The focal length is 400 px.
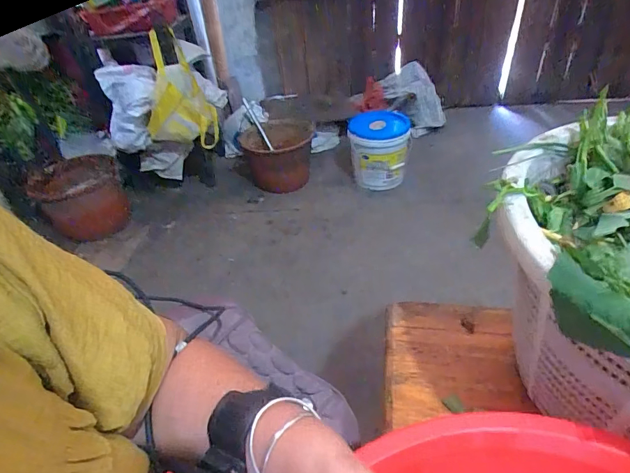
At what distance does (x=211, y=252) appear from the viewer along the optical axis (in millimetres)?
1688

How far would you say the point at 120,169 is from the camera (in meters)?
1.735

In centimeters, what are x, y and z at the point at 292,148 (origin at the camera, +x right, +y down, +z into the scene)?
(-9.8, -37.9, 174.4)

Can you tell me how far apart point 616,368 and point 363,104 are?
85.04 inches

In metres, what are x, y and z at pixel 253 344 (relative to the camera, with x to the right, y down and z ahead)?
(-0.074, 0.130, 0.485)

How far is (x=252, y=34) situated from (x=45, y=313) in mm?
2215

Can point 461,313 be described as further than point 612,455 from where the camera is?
Yes

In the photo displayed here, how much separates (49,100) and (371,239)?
138.7cm

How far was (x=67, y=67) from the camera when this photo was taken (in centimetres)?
149.9

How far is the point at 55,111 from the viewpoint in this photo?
5.317 feet

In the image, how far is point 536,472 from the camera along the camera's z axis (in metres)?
0.309

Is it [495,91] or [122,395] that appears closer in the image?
[122,395]

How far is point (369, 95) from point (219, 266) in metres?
1.249

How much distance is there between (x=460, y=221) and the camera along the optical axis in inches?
60.05

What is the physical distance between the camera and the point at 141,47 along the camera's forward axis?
141.1 cm

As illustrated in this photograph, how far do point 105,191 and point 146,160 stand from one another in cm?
24.8

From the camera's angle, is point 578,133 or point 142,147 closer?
point 578,133

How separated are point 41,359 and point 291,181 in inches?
63.86

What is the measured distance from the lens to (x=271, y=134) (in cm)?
188.7

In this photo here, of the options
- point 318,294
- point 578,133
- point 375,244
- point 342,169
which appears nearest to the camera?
point 578,133

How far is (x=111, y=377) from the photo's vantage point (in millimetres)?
264

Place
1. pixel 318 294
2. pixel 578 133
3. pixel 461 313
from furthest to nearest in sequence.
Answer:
pixel 318 294 → pixel 461 313 → pixel 578 133

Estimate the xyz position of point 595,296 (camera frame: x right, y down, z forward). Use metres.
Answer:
(0.188, 0.040, 0.270)
